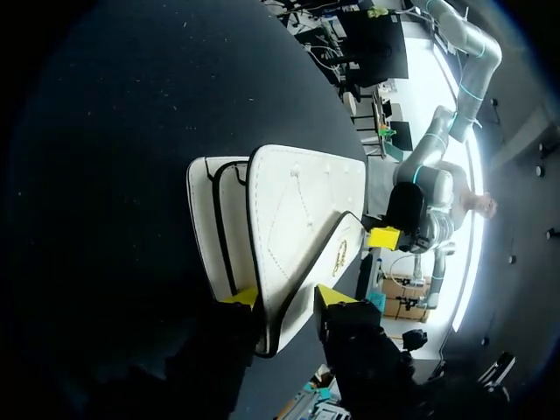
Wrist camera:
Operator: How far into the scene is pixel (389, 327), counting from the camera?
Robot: 2.42 m.
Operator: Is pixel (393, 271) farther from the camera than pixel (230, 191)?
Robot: Yes.
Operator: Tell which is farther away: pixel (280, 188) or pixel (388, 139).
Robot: Pixel (388, 139).
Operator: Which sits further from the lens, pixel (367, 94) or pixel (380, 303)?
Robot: Pixel (367, 94).
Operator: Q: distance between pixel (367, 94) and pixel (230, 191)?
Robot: 3.90 m.
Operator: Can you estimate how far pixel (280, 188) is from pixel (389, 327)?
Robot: 3.50 m.
